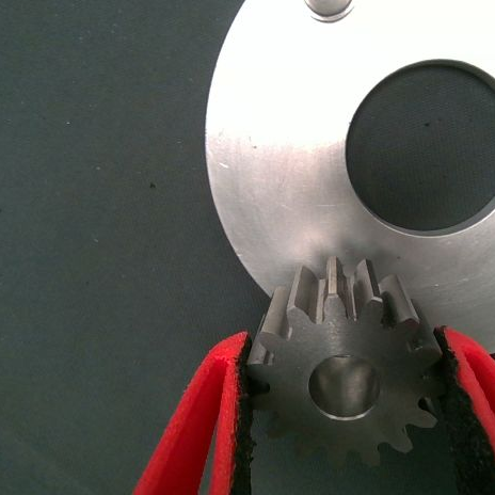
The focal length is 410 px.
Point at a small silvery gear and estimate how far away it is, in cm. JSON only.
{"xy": [340, 378], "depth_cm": 8.9}
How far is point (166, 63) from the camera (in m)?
0.13
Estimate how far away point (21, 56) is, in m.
0.13
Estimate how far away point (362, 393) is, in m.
0.09
